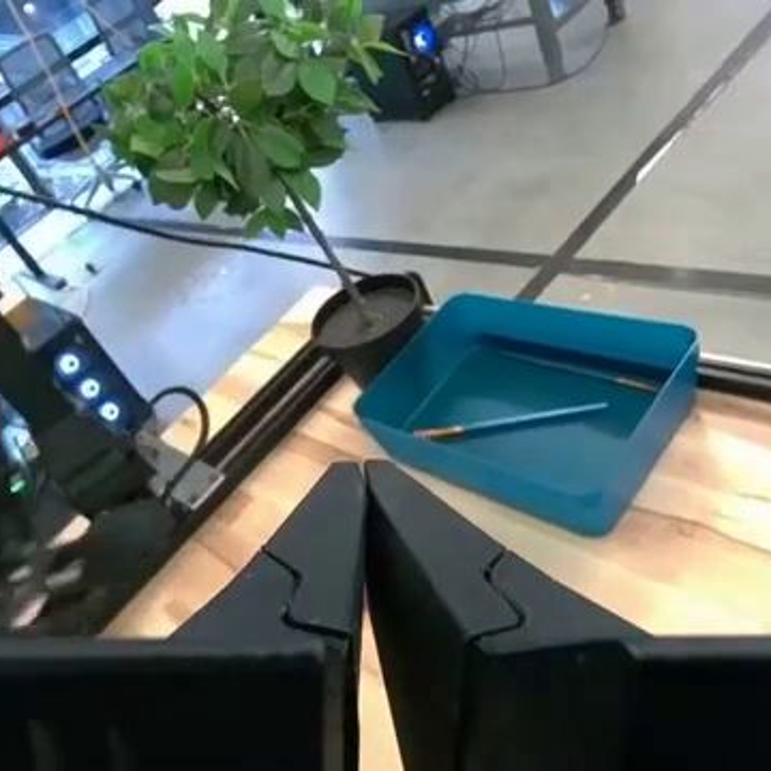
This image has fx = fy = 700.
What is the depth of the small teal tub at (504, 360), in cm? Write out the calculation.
Physical size ≈ 25.7 cm
Edges: (411, 341), (667, 444)
Apparent size = √((667 - 411)² + (444 - 341)²) = 276 px
Depth = focal length × physical size / apparent size = 700 × 25.7 / 276 = 65.2 cm
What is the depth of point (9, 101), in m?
3.95
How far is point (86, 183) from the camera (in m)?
4.39
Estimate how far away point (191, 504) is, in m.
0.74
